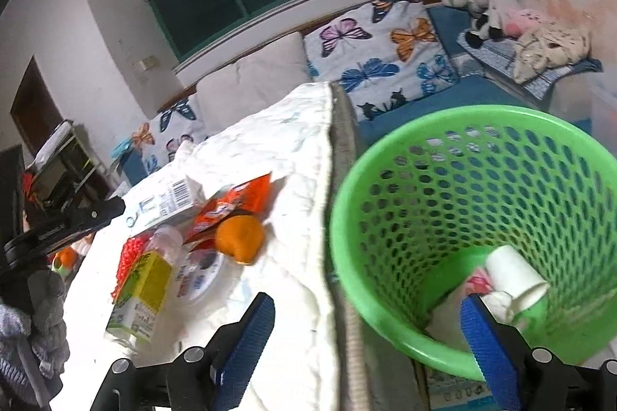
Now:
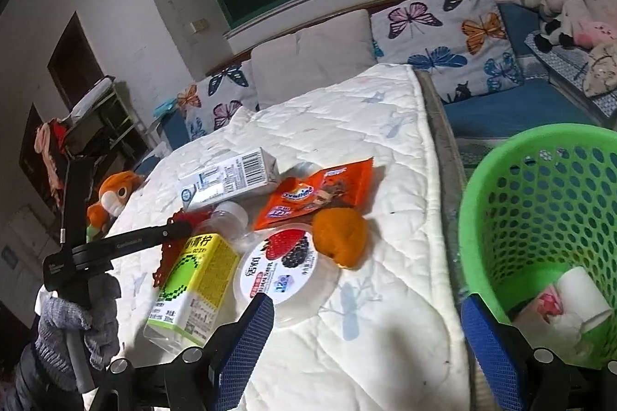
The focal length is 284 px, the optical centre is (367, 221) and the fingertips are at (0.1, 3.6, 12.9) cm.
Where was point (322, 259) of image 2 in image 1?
[226, 259]
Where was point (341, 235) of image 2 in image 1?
[237, 237]
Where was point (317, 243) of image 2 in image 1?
[219, 246]
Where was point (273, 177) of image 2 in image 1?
[199, 200]
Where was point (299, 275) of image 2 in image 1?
[209, 274]
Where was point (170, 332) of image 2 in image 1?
[121, 332]
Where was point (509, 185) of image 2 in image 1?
[398, 175]
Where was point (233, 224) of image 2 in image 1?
[169, 243]
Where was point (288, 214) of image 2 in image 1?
[206, 227]
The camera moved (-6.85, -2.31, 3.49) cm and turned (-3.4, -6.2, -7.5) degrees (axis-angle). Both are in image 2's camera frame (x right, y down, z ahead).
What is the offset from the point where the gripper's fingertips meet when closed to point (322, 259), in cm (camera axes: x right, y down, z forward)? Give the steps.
Match in image 1: (226, 259)
Lens distortion: too large to triangulate
Depth ≈ 20.6 cm
Right of the camera = (x − centre x) × depth ÷ focal length = (322 − 367) × 20.6 ÷ 284 = -3.3 cm
Down from the camera = (y − centre y) × depth ÷ focal length = (259 − 221) × 20.6 ÷ 284 = 2.8 cm
From the fingertips = (right, down, depth) − fingertips = (-3.3, 2.8, 20.6) − (0.1, 3.6, 12.9) = (-3.4, -0.8, 7.7) cm
If I closed now, would that point be between the fingertips? no
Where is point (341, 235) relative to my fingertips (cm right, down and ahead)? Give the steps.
Match in image 1: (237, 237)
Lens distortion: too large to triangulate
Depth ≈ 20.1 cm
Right of the camera = (x − centre x) × depth ÷ focal length = (341 − 367) × 20.1 ÷ 284 = -1.8 cm
Down from the camera = (y − centre y) × depth ÷ focal length = (235 − 221) × 20.1 ÷ 284 = 1.0 cm
From the fingertips = (right, down, depth) − fingertips = (-1.8, 1.0, 20.1) − (0.1, 3.6, 12.9) = (-1.9, -2.6, 7.2) cm
If I closed now, would that point be between the fingertips? no
